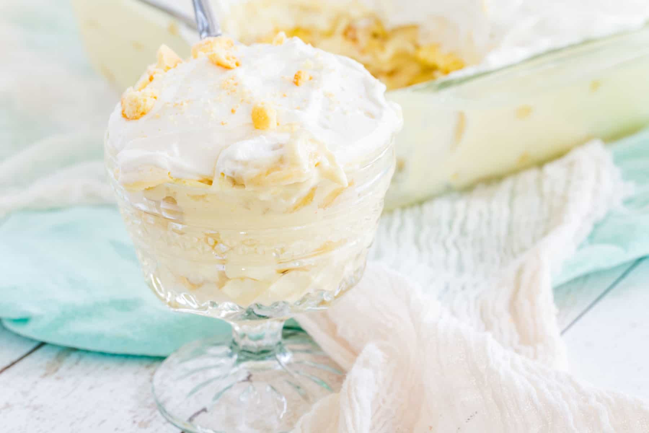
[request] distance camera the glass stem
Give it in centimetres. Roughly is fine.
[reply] I'd say 40 cm.
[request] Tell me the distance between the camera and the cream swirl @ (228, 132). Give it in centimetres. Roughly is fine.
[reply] It's about 34 cm away.
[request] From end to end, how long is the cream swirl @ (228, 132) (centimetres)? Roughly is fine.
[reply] 9 cm, roughly.
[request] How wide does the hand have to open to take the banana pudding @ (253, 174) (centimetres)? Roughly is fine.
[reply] The banana pudding @ (253, 174): about 9 cm.
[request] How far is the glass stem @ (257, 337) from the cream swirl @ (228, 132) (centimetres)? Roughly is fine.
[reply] My estimate is 9 cm.
